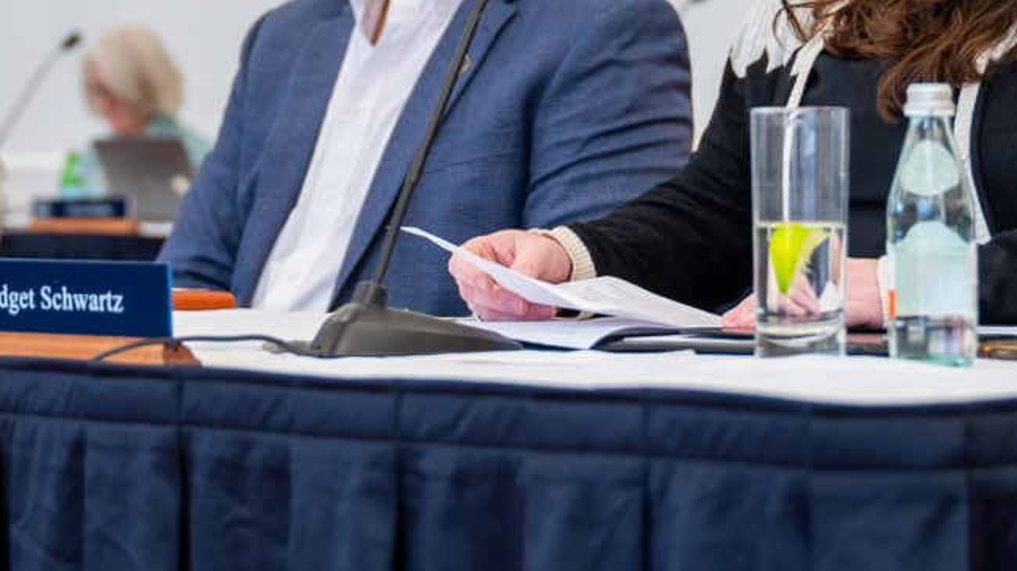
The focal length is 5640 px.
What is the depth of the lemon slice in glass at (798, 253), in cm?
401.1
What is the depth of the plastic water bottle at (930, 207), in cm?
396.9
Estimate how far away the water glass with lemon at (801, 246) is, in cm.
401.0
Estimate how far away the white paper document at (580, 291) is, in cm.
435.8
